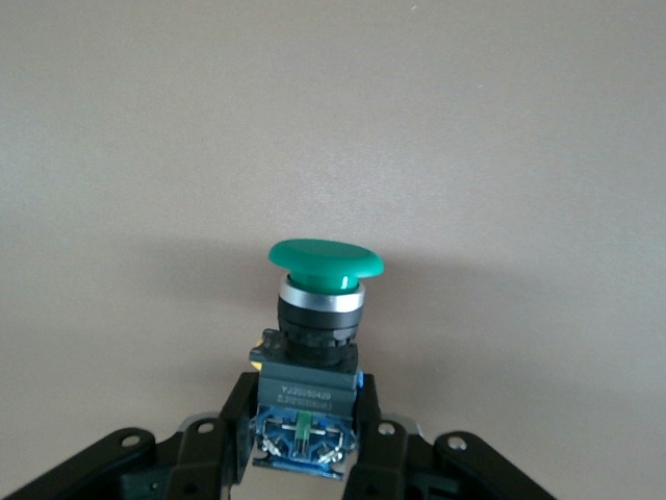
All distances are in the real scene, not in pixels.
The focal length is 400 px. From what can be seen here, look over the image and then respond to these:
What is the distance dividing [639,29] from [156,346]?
0.299 m

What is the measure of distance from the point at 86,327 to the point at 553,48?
0.949ft

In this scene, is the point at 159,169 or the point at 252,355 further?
the point at 159,169

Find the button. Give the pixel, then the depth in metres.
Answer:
(325, 302), 0.129 metres

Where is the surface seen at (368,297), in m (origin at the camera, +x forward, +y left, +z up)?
(0.213, -0.018, -0.024)

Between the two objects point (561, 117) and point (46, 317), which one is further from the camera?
point (46, 317)

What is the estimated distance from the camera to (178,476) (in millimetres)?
91

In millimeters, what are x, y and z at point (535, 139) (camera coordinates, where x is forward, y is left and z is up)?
(205, -102, 58)

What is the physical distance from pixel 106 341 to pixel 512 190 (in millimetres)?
234

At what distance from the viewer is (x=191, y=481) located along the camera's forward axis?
89mm

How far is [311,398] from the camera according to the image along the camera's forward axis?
0.132 metres

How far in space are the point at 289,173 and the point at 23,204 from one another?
0.495ft

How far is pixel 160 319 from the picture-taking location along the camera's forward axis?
221mm

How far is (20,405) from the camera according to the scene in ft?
0.747

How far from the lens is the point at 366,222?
0.212m

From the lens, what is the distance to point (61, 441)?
22.7 centimetres

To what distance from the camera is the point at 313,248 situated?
14.1 centimetres

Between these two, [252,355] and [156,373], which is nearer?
[252,355]
